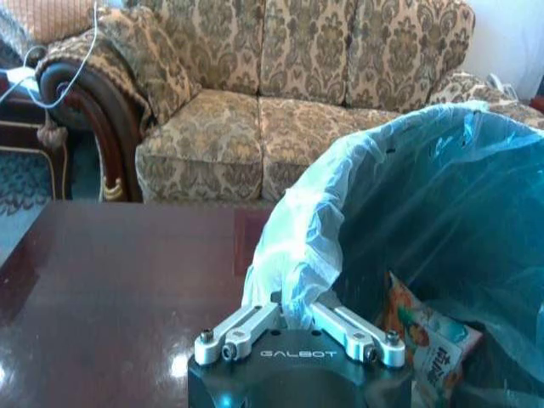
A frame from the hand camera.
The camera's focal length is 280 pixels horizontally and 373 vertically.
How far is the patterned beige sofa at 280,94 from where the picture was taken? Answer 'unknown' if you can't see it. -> 161.5cm
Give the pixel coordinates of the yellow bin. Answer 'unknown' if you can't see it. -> unknown
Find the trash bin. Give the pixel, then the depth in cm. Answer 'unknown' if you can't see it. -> 408,221, 27.0cm
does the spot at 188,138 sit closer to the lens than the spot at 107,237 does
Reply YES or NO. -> NO
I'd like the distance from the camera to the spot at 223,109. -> 137.6cm
